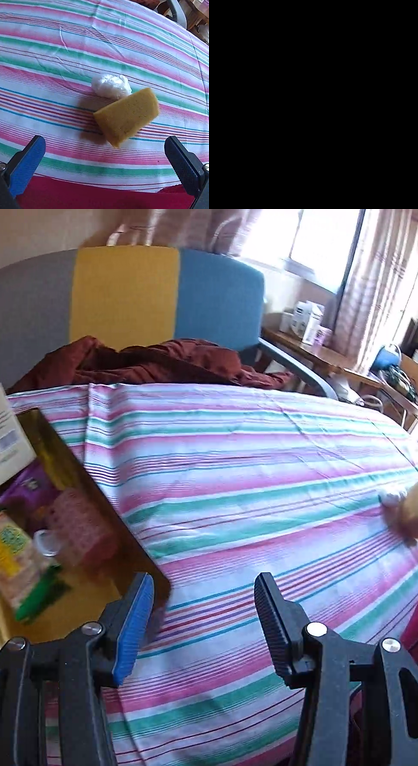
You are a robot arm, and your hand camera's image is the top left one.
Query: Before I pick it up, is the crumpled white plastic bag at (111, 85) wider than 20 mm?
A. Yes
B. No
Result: A
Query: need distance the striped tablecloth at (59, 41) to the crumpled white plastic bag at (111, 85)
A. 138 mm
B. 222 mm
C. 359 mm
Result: A
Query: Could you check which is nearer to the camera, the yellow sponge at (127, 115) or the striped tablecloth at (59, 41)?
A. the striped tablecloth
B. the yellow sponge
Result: B
